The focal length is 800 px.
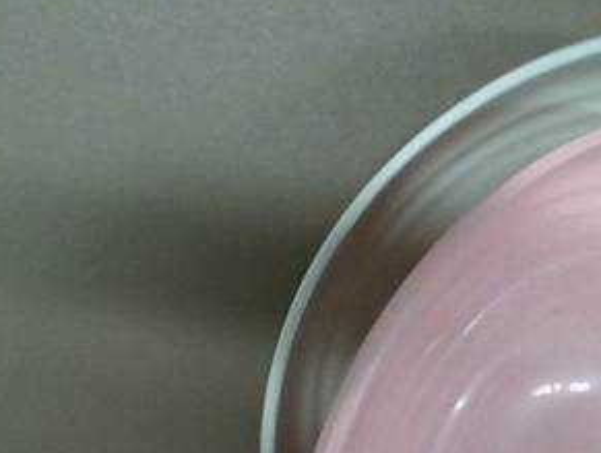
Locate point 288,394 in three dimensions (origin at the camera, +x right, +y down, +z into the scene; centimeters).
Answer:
(-0.3, 4.6, 21.7)

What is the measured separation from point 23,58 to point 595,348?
156 mm

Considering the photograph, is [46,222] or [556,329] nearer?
[556,329]

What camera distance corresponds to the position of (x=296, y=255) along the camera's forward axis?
218mm

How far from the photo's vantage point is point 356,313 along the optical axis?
21.1 centimetres

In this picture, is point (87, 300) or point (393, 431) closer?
point (393, 431)

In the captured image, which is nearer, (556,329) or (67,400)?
(556,329)

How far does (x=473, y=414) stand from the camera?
0.165 meters

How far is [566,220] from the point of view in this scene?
164 mm

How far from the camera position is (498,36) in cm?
21.1

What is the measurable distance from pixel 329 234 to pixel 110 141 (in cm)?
6.2

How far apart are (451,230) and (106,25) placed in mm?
109

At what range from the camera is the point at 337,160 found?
21.5 centimetres

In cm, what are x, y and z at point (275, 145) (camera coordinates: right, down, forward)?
(-0.6, -2.1, 21.4)

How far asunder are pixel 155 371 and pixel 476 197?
10.0cm

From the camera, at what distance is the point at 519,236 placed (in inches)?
6.32

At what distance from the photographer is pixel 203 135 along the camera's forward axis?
21.4 centimetres

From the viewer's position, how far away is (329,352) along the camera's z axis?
215mm

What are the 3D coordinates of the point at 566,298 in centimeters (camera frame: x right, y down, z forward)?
(5.7, 1.5, 16.8)

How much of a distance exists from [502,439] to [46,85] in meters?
0.142

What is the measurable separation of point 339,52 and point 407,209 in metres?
0.044
